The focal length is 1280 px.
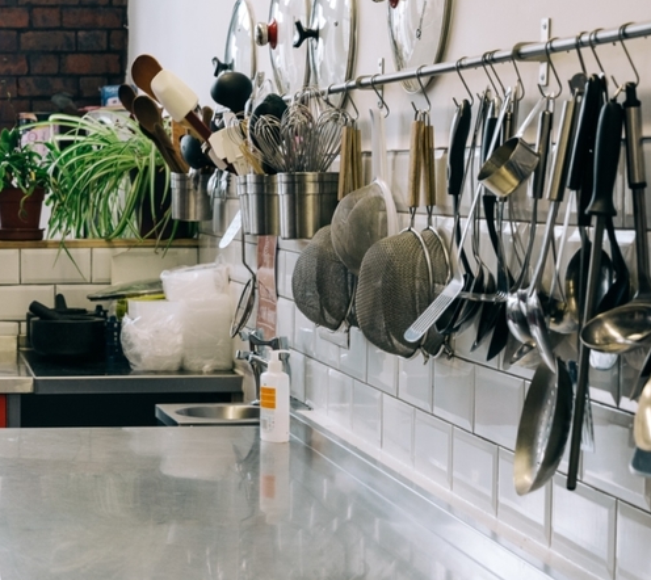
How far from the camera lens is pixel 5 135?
12.3 ft

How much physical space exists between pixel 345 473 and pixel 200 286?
3.93 ft

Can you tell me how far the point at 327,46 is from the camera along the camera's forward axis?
2.50 metres

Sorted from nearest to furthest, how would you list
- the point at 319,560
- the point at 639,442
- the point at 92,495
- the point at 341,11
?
1. the point at 639,442
2. the point at 319,560
3. the point at 92,495
4. the point at 341,11

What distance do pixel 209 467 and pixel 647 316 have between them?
112cm

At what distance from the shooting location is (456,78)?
1934mm

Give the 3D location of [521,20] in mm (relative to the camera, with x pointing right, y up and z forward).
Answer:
(262, 361, 1722)

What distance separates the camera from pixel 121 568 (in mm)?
1593

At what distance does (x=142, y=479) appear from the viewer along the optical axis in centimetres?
212

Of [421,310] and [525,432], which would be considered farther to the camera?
[421,310]

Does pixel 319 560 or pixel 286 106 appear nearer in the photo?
pixel 319 560

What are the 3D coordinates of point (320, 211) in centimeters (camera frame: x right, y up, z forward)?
(-1, 14, 231)

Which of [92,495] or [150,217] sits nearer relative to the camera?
[92,495]

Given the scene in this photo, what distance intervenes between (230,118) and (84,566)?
4.55 feet

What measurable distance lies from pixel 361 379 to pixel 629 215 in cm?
100

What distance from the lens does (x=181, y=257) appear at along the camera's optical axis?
3809mm

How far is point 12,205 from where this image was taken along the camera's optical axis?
3.73 meters

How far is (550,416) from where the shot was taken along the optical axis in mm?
1448

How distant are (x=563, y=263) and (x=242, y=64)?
1.81 meters

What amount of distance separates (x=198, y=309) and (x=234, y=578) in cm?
172

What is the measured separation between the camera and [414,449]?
209cm

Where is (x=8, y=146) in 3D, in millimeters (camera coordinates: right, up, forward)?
(-933, 423, 3722)

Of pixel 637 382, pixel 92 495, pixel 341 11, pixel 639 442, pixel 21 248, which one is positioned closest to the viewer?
pixel 639 442
